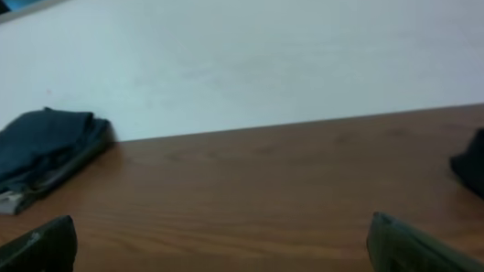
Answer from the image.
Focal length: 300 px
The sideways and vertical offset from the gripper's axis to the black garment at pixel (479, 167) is 0.294 metres right and 0.106 metres down.
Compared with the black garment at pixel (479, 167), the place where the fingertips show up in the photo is lower.
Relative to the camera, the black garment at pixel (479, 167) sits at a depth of 0.334 metres.
